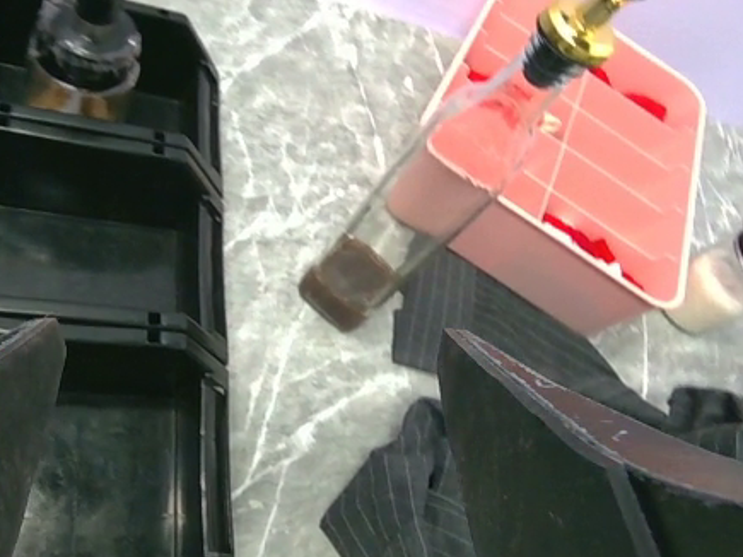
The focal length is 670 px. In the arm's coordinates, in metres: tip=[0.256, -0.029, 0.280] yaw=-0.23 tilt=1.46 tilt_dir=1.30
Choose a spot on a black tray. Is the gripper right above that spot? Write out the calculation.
Black tray: at (128, 504)
Spot straight below the gripper: (100, 539)
Gap right in the image ≈ 0.012 m
Gap up in the image ≈ 0.019 m
Image right, in the arm's axes = (cos(yaw), sin(yaw)) = (cos(-0.23), sin(-0.23)) = (0.974, -0.228)
Image up, in the arm's axes = (-sin(yaw), cos(yaw)) = (0.228, 0.974)
Move = gap right × image right + gap up × image up = 0.012 × (0.974, -0.228) + 0.019 × (0.228, 0.974) = (0.016, 0.016) m
New position = tip + move = (0.256, -0.029) + (0.016, 0.016) = (0.272, -0.013) m
Distance to move = √(0.016² + 0.016²) = 0.023 m
Lined up (within 0.02 m)? 0.023 ≥ 0.02, so no
